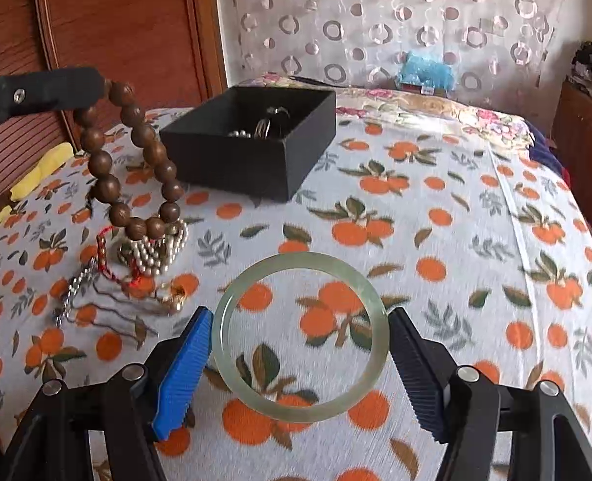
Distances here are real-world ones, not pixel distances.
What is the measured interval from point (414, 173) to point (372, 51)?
6.202ft

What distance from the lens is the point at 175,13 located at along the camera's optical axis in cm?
92.6

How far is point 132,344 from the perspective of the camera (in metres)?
0.16

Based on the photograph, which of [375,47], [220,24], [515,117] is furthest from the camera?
[220,24]

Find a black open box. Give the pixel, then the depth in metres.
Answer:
(253, 152), 0.218 metres

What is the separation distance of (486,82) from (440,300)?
2021 millimetres

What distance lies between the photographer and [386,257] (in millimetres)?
196

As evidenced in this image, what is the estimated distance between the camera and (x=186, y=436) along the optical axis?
0.12 m

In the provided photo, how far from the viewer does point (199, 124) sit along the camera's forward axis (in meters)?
0.28

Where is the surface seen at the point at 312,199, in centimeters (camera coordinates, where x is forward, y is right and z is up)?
(24.5, 1.4, 3.3)

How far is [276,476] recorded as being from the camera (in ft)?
0.35

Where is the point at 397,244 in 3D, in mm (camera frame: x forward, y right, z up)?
(203, 71, -3)

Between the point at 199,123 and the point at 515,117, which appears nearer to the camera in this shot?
the point at 199,123

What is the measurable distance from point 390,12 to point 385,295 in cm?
202.1

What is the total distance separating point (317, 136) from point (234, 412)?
22.8 cm

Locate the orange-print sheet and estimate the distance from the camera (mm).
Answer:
(449, 299), 168 mm

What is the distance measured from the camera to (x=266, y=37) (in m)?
1.84

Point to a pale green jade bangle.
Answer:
[253, 399]

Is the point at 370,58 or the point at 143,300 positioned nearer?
the point at 143,300

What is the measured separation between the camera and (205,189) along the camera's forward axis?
0.875 ft
